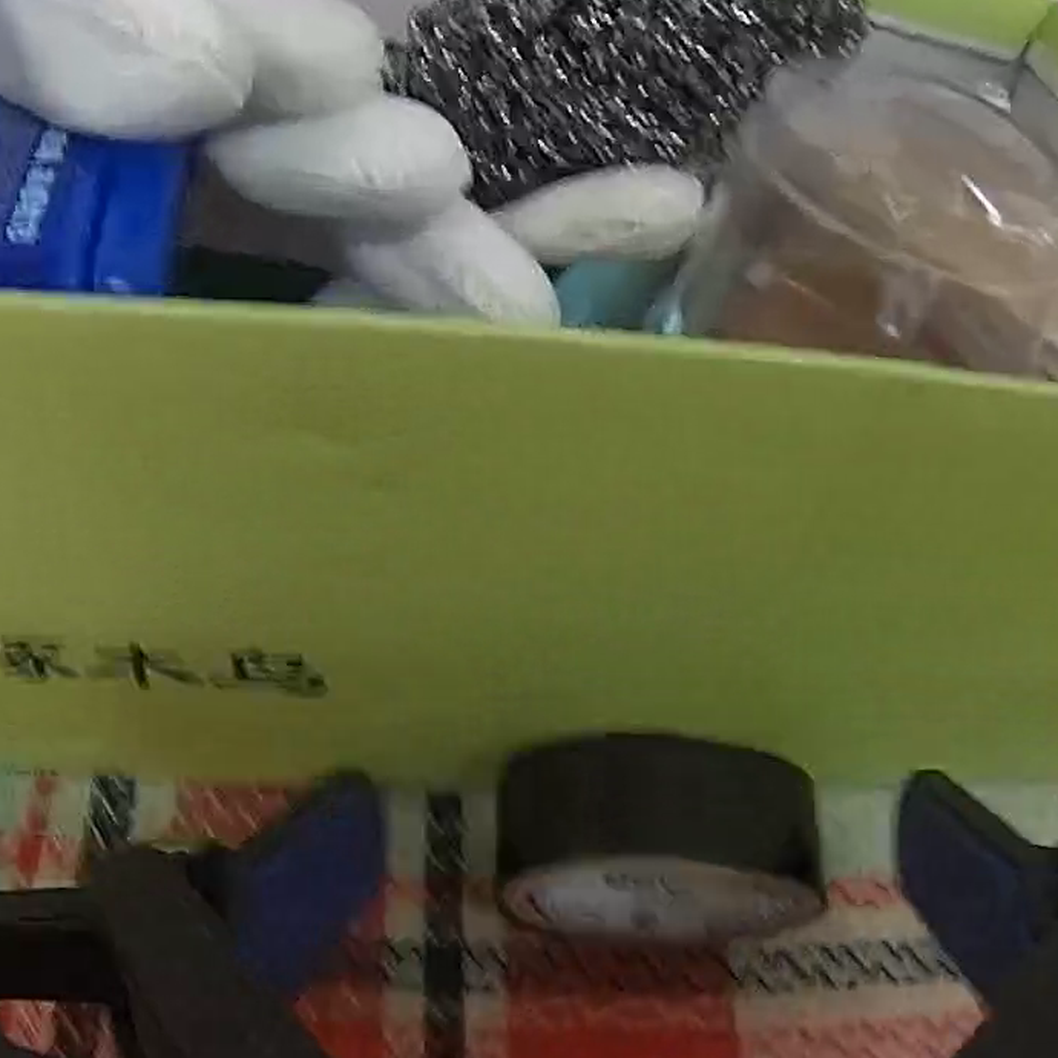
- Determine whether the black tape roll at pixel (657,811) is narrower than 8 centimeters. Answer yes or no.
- yes
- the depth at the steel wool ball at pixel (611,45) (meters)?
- approx. 0.147 meters
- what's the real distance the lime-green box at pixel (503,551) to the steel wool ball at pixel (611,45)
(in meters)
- approx. 0.073 meters
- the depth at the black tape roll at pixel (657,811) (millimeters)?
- approx. 139 millimeters
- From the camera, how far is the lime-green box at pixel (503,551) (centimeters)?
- approx. 12.2 centimeters
